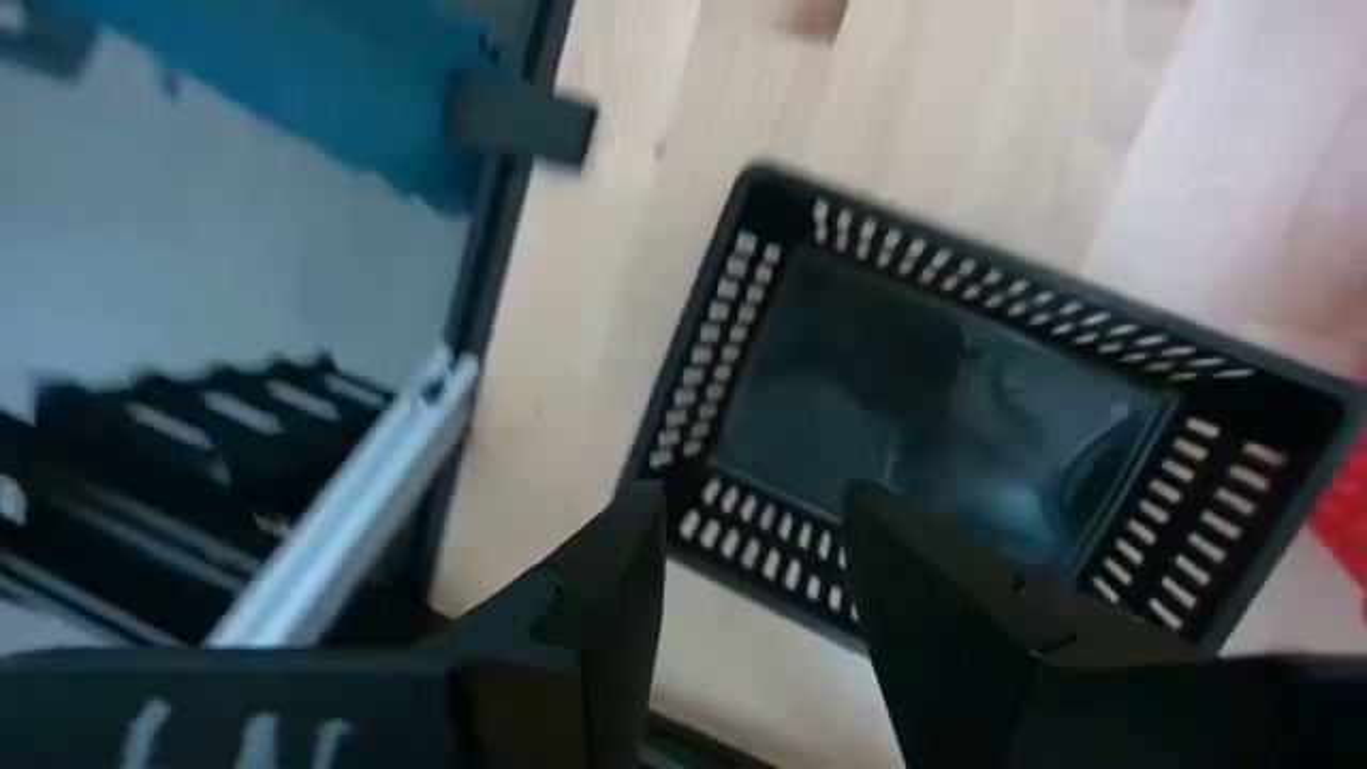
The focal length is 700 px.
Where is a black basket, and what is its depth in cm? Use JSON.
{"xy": [893, 355], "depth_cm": 22.7}
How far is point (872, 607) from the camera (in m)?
0.09
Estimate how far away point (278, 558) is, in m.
0.22
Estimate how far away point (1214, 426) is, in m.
0.19
